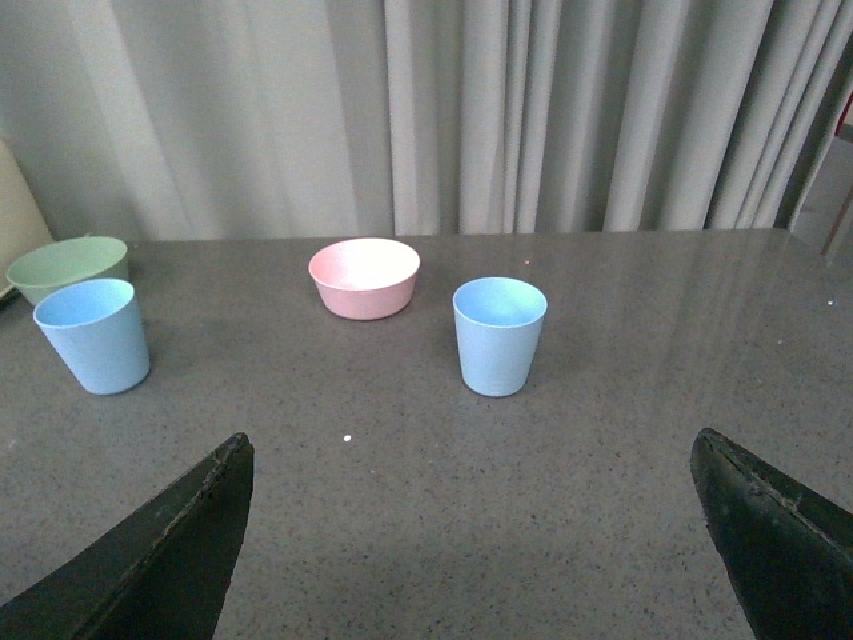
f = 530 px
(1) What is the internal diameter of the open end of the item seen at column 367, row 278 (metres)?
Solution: about 0.116 meters
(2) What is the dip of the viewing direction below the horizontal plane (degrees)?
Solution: about 33 deg
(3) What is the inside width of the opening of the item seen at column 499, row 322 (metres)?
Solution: about 0.072 meters
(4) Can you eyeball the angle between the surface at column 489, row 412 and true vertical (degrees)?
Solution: about 90 deg
